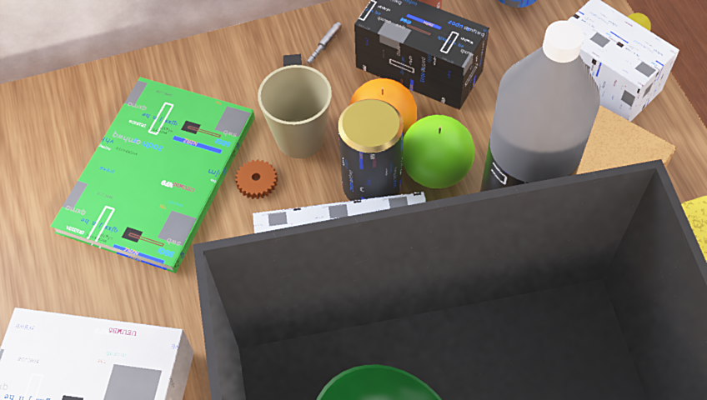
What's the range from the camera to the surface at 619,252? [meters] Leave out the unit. 0.896
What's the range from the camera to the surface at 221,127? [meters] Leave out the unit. 1.056
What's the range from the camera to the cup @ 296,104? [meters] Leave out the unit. 1.055
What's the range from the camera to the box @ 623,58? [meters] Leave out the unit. 1.017
